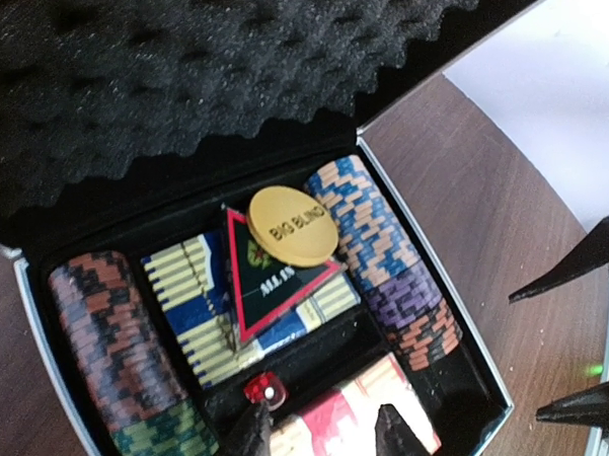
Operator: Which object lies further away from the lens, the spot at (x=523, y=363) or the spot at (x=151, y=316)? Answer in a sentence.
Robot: Of the spot at (x=523, y=363) and the spot at (x=151, y=316), the one farther from the camera is the spot at (x=523, y=363).
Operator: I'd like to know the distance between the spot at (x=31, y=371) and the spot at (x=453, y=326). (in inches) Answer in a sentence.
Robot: The segment joining the spot at (x=31, y=371) and the spot at (x=453, y=326) has a length of 8.7in.
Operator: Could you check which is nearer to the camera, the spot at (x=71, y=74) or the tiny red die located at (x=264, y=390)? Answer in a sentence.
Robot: Looking at the spot at (x=71, y=74) and the tiny red die located at (x=264, y=390), what sits nearer the lens is the spot at (x=71, y=74).
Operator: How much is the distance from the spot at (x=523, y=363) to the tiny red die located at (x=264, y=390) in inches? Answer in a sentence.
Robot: From the spot at (x=523, y=363) to the tiny red die located at (x=264, y=390) it is 8.6in.
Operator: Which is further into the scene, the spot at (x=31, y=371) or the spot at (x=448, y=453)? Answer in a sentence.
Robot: Ranking the spot at (x=31, y=371) and the spot at (x=448, y=453) by depth, the farther comes out as the spot at (x=448, y=453).
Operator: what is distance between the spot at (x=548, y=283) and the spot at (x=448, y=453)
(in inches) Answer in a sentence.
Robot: The spot at (x=548, y=283) and the spot at (x=448, y=453) are 4.3in apart.
